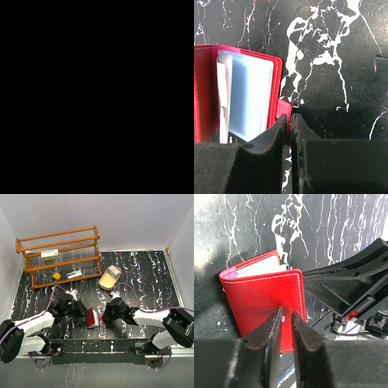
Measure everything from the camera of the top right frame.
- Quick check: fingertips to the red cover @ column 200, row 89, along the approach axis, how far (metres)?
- 0.01 metres
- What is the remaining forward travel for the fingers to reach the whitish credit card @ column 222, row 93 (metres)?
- 0.03 metres
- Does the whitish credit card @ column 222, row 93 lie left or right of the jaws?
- left
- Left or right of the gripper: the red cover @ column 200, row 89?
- left
